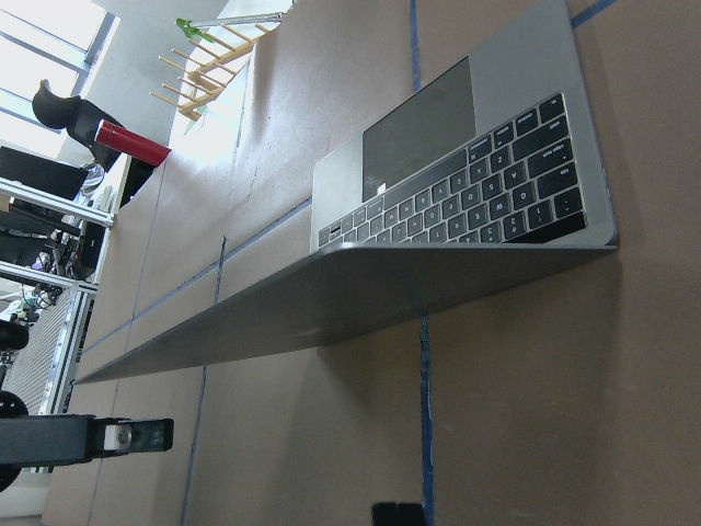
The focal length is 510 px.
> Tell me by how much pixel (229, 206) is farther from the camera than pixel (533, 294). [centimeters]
It's 46.3 centimeters farther away.
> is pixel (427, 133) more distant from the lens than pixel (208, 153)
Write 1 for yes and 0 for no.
0
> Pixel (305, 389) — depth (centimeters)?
It's 48.5 centimeters away.
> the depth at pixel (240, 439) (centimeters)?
About 55.1 centimeters from the camera.
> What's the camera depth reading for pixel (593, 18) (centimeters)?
Depth: 34.7 centimeters.
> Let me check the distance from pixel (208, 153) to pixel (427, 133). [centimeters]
It's about 61.3 centimeters.
